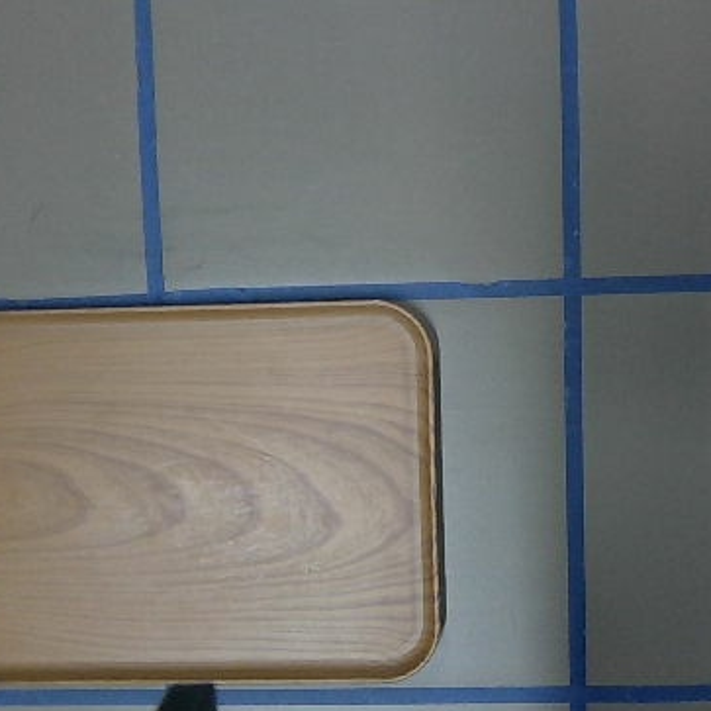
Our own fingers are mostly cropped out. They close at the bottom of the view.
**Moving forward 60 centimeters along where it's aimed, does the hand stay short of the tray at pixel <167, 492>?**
No.

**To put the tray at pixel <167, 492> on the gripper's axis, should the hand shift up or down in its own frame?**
Down.

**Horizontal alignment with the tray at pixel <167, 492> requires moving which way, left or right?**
Left.

